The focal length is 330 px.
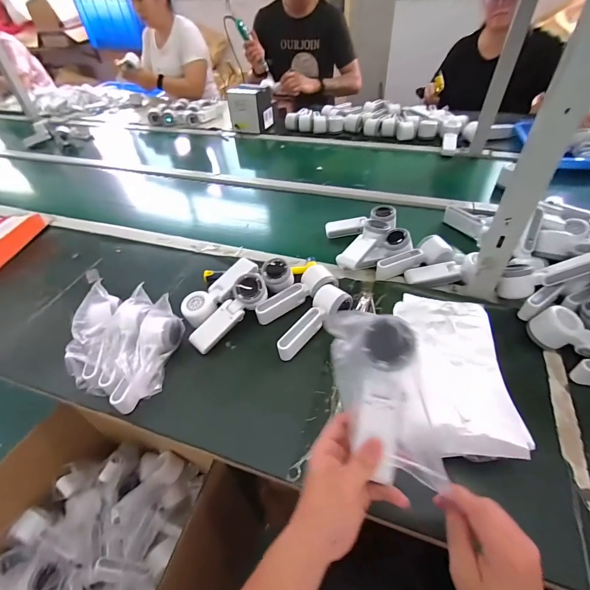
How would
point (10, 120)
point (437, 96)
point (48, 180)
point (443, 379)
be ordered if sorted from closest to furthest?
point (443, 379), point (437, 96), point (10, 120), point (48, 180)

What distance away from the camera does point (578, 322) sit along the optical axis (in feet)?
1.712

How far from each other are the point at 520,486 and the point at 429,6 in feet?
6.390

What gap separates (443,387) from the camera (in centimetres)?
44.7

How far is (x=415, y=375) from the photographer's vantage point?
45.9 cm

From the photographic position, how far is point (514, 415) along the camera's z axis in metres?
0.444

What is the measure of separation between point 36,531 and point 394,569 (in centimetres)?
69.5

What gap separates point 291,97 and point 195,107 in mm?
425

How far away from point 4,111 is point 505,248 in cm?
240.6

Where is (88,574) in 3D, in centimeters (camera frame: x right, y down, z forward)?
(-41.0, 55.4, 65.1)

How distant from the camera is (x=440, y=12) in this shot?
4.785ft

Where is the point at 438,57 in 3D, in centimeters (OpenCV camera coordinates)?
(66.4, -109.9, 152.1)

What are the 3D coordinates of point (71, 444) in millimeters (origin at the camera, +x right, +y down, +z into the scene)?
(-483, 322, 711)

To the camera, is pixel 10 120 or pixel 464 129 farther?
pixel 10 120

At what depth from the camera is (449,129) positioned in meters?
1.125

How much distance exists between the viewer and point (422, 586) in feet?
1.517

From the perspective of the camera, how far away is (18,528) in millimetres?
656

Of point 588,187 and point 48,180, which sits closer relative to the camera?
point 588,187

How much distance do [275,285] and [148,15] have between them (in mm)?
1687

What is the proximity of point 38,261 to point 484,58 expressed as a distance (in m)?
1.737

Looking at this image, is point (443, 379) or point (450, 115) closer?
point (443, 379)

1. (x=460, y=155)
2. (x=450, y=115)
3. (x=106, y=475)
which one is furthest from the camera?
(x=450, y=115)

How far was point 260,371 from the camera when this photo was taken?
23.83 inches
